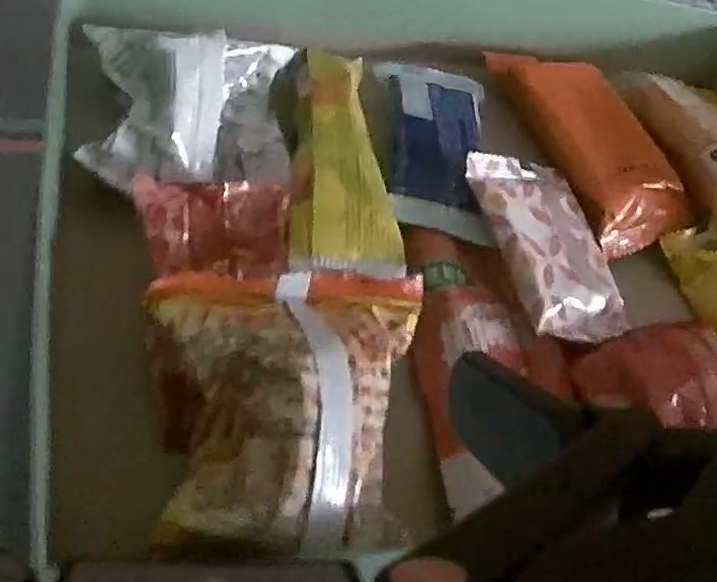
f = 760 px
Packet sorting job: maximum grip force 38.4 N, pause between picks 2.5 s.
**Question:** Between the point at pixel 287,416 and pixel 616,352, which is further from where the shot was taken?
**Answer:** pixel 616,352

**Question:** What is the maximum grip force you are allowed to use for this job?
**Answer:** The maximum grip force is 38.4 N.

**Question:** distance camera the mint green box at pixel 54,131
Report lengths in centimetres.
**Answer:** 20.6

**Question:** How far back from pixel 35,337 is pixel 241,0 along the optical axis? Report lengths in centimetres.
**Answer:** 12.3

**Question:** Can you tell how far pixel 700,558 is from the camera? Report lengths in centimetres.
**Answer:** 6.5

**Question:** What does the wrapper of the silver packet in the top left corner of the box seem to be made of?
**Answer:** Shiny plastic or foil film

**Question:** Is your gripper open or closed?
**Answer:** I can't tell for sure, because only part of the dark gripper is clearly in view.

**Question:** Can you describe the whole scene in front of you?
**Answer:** Several snack-style packets in different colours are lying in a shallow, pale green box. They include silver, yellow, blue, orange and red wrappers, some of them overlapping. Part of a dark gripper reaches in from the lower right.

